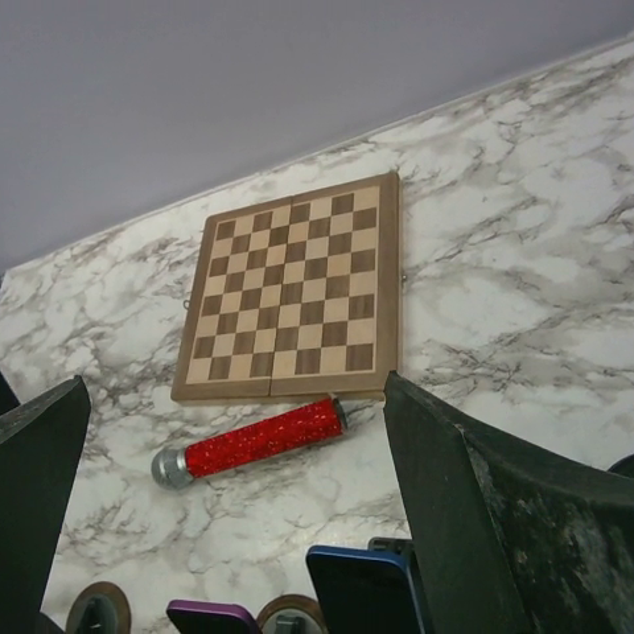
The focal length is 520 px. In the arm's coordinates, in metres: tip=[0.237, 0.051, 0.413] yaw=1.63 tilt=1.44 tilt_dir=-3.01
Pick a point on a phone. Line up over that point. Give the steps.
Phone: at (362, 587)
Going straight down, the gripper lands at: (464, 553)
Gap right in the image ≈ -0.051 m
Gap up in the image ≈ -0.033 m
Image right, in the arm's axes = (cos(yaw), sin(yaw)) = (cos(1.63), sin(1.63)) = (-0.059, 0.998)
Image up, in the arm's axes = (-sin(yaw), cos(yaw)) = (-0.998, -0.059)
Move = gap right × image right + gap up × image up = -0.051 × (-0.059, 0.998) + (-0.033) × (-0.998, -0.059) = (0.036, -0.049) m
Target = tip + move = (0.237, 0.051) + (0.036, -0.049) = (0.273, 0.002) m
Distance to move = √(0.036² + (-0.049)²) = 0.061 m
Lined up before moving (within 0.02 m)? 0.061 ≥ 0.02, so no
